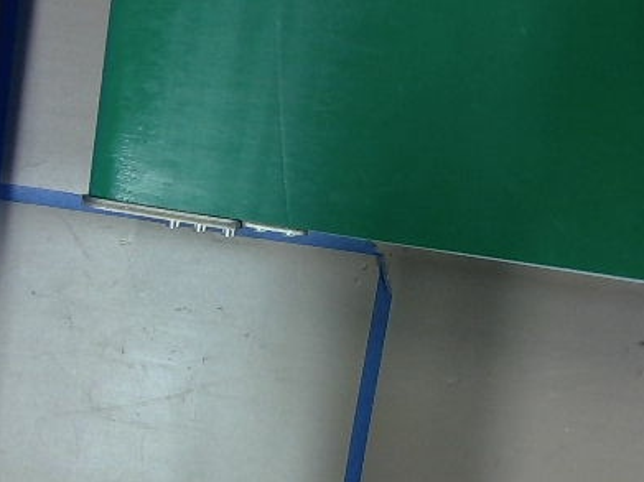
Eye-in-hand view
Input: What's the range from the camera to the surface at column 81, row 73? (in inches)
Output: 17.6 inches
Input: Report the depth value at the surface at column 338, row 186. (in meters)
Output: 0.383 meters
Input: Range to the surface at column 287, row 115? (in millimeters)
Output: 381 millimeters
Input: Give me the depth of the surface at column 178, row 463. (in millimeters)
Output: 471 millimeters
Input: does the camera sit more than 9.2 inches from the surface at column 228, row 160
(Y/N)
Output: Y
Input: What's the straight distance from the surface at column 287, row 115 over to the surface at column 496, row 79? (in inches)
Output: 4.1 inches
